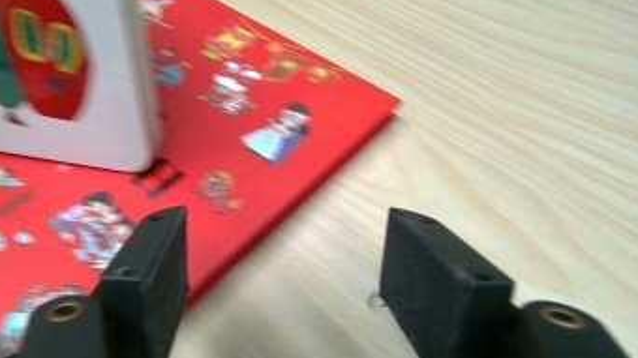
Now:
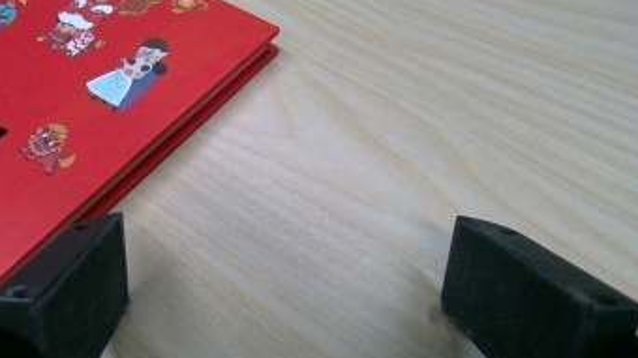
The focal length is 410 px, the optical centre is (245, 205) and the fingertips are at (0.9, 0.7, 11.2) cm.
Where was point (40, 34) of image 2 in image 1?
[202, 94]
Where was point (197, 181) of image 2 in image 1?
[334, 228]
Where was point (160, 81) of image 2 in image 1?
[302, 141]
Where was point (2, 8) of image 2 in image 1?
[170, 70]
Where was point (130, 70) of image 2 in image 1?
[278, 129]
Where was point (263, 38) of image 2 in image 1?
[385, 108]
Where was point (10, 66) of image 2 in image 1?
[181, 120]
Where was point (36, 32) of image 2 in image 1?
[199, 92]
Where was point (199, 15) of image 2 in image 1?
[333, 85]
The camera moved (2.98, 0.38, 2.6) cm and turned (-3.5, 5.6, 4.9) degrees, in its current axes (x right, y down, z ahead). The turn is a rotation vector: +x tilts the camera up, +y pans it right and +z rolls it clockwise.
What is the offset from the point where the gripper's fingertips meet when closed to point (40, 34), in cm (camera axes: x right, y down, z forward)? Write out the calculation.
Same point in image 1: (202, 94)
Lens distortion: small
With the camera's turn undone = (202, 94) rotated by (3.5, -5.6, -4.9) degrees = (149, 71)
Disparity in x = 149 - 40 = 109 px
Pixels from centre = 149 - 245 = -96 px
Depth = (focal length · move right - pixels from centre · move ahead) / disparity = (410 · 2.98 - (-96) · 2.6) / 109 = (1221.8 - (-249.6)) / 109 = 1471.4 / 109 = 13.5 cm
Right of the camera = (x - centre x) · depth / focal length = (40 - 245) · 13.5 / 410 = -6.8 cm
Down from the camera = (y - centre y) · depth / focal length = (34 - 205) · 13.5 / 410 = -5.6 cm
Offset = (right, down, depth) - fingertips = (-6.8, -5.6, 13.5) - (0.9, 0.7, 11.2) = (-7.7, -6.3, 2.3) cm
Is that point where the fingertips would close? no
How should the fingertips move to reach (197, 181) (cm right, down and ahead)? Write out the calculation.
Same point in image 1: (334, 228)
Lens distortion: small
With the camera's turn undone = (334, 228) rotated by (3.5, -5.6, -4.9) degrees = (293, 197)
Disparity in x = 293 - 197 = 96 px
Pixels from centre = 293 - 245 = 48 px
Depth = (focal length · move right - pixels from centre · move ahead) / disparity = (410 · 2.98 - 48 · 2.6) / 96 = (1221.8 - 124.8) / 96 = 1097 / 96 = 11.4 cm
Right of the camera = (x - centre x) · depth / focal length = (197 - 245) · 11.4 / 410 = -1.3 cm
Down from the camera = (y - centre y) · depth / focal length = (181 - 205) · 11.4 / 410 = -0.7 cm
Offset = (right, down, depth) - fingertips = (-1.3, -0.7, 11.4) - (0.9, 0.7, 11.2) = (-2.2, -1.4, 0.2) cm
Is that point where the fingertips would close? maybe
